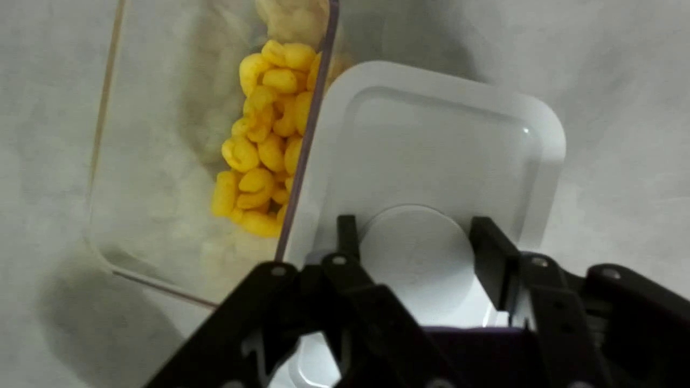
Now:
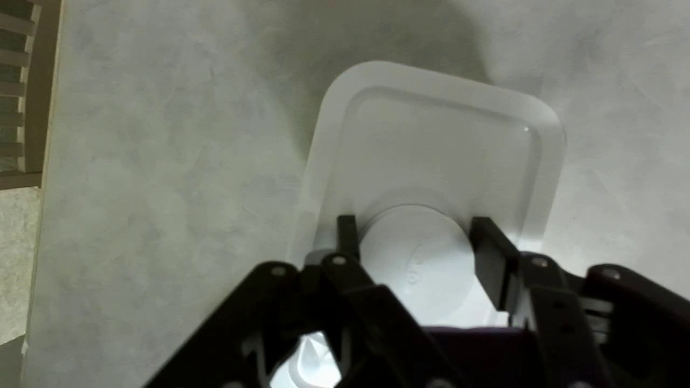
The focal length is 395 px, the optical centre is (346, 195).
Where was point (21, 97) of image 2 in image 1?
out of view
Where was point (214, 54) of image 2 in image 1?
out of view
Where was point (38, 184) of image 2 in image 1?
out of view
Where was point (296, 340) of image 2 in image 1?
on the gripper
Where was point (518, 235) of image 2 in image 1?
moved
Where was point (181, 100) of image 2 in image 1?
[16, 42]
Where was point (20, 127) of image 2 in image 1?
out of view
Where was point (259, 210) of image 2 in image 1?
[101, 166]
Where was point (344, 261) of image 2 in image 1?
on the gripper
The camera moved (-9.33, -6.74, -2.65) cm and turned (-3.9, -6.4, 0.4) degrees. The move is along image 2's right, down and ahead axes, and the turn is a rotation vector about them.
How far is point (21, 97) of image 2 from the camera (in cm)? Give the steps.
Match in image 1: out of view, so can't triangulate
Depth ~ 76.9 cm
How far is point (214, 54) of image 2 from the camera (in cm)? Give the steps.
Match in image 1: out of view, so can't triangulate
Depth ~ 40.2 cm
